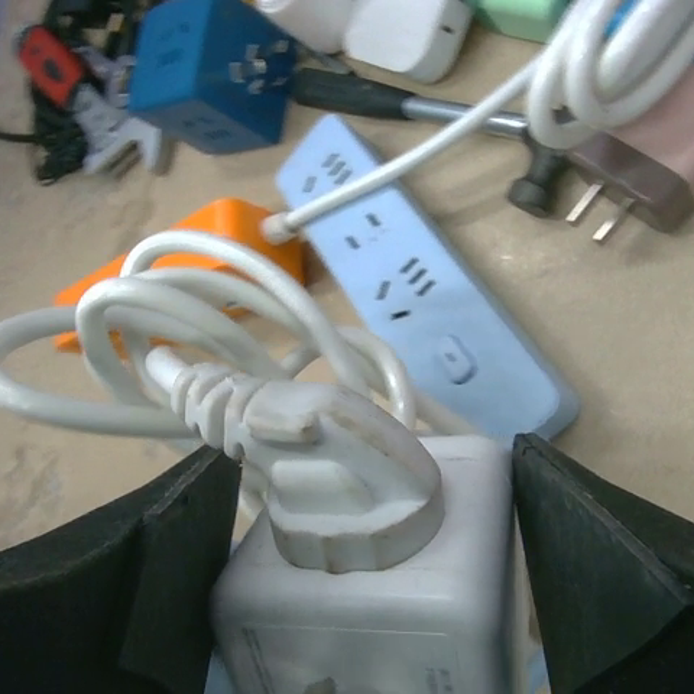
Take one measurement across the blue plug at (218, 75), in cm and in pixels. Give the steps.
Physical size ~ 7.7 cm
Edges: (136, 63), (287, 86)
Size in the image = sqrt((287 - 136)**2 + (86 - 63)**2) = 153 px
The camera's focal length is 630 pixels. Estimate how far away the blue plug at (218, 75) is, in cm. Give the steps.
Depth = focal length * physical size / size in the image = 630 * 7.7 / 153 = 31.7 cm
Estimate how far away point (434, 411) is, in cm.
19.7
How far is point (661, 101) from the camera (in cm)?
19.6
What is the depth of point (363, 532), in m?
0.103
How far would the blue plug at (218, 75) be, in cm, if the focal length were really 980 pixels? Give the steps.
Depth = focal length * physical size / size in the image = 980 * 7.7 / 153 = 49.3 cm
